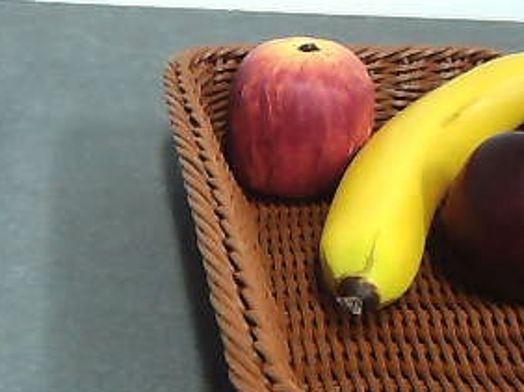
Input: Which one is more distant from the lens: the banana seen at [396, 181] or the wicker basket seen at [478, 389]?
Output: the banana
